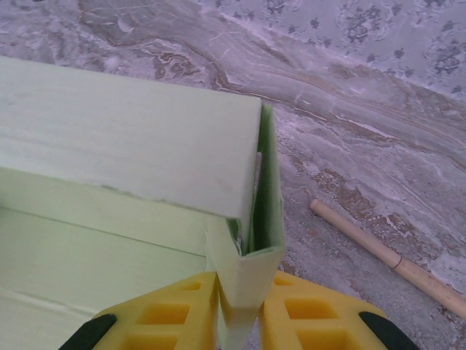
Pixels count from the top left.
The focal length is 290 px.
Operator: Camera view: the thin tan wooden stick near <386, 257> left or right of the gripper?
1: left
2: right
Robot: 2
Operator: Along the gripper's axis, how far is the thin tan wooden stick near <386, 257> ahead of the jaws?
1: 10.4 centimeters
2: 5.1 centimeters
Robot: 1
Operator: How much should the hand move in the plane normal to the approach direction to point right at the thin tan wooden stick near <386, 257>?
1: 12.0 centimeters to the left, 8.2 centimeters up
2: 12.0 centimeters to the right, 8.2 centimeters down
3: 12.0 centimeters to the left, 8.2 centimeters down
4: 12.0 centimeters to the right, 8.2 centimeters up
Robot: 2
